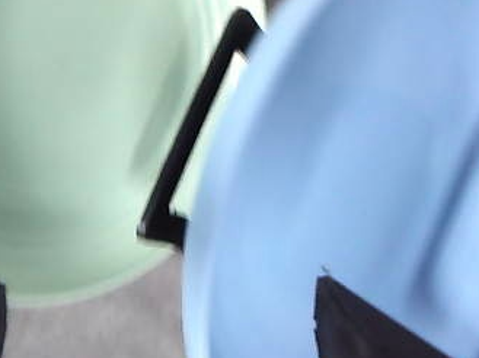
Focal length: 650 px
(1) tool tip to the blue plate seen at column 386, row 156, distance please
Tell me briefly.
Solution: roughly 14.7 cm
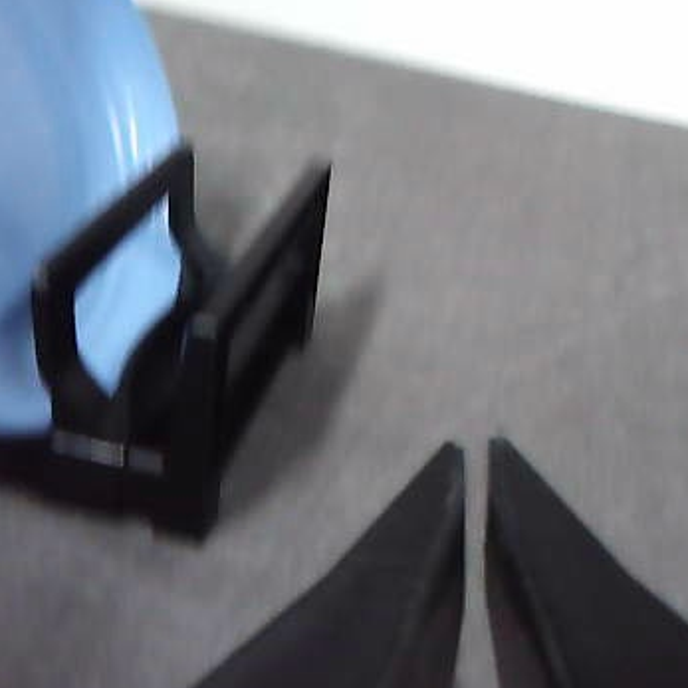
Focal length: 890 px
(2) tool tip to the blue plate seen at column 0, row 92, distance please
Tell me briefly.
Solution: roughly 27.1 cm
